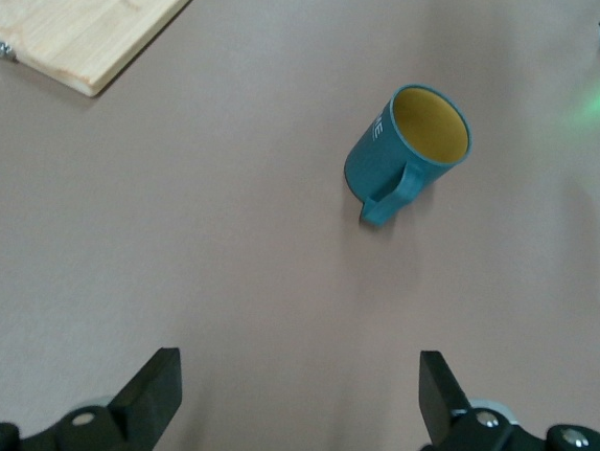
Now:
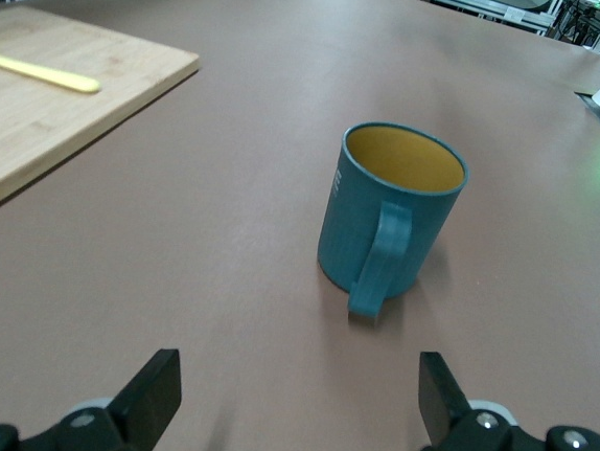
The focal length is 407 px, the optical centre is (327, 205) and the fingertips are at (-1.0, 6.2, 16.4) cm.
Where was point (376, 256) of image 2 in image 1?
[395, 197]
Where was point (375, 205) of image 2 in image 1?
[401, 161]
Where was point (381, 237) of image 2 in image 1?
[401, 185]
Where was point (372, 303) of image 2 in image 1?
[380, 219]
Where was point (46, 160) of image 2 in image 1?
[138, 45]
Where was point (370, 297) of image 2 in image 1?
[380, 216]
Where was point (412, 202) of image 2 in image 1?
[427, 167]
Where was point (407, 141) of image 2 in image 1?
[436, 107]
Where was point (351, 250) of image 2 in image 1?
[374, 179]
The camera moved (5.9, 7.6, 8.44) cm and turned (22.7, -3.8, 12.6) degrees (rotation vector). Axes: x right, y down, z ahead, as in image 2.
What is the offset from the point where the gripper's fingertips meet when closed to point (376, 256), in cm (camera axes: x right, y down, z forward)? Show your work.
In image 1: (395, 197)
Lens distortion: small
Corrected for the turn = (395, 197) rotated by (-22.7, 3.8, -12.6) degrees = (444, 346)
Parallax in y = 346 − 256 = 90 px
Pixels from centre = 346 − 205 = 141 px
Depth = (focal length × move down − pixels from centre × move ahead) / parallax = (407 × 7.6 − 141 × 8.44) / 90 = (3093.2 − 1190.04) / 90 = 1903.16 / 90 = 21.1 cm
Right of the camera = (x − centre x) × depth / focal length = (376 − 327) × 21.1 / 407 = 2.5 cm
Down from the camera = (y − centre y) × depth / focal length = (256 − 205) × 21.1 / 407 = 2.6 cm
From the fingertips = (right, down, depth) − fingertips = (2.5, 2.6, 21.1) − (-1.0, 6.2, 16.4) = (3.5, -3.6, 4.7) cm
Between the fingers? no
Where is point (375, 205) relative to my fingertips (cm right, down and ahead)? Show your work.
In image 1: (401, 161)
Lens distortion: small
Corrected for the turn = (401, 161) rotated by (-22.7, 3.8, -12.6) degrees = (438, 306)
Parallax in y = 306 − 205 = 101 px
Pixels from centre = 306 − 205 = 101 px
Depth = (focal length × move down − pixels from centre × move ahead) / parallax = (407 × 7.6 − 101 × 8.44) / 101 = (3093.2 − 852.44) / 101 = 2240.76 / 101 = 22.2 cm
Right of the camera = (x − centre x) × depth / focal length = (375 − 327) × 22.2 / 407 = 2.6 cm
Down from the camera = (y − centre y) × depth / focal length = (205 − 205) × 22.2 / 407 = 0.0 cm
From the fingertips = (right, down, depth) − fingertips = (2.6, 0.0, 22.2) − (-1.0, 6.2, 16.4) = (3.6, -6.2, 5.8) cm
Between the fingers? no
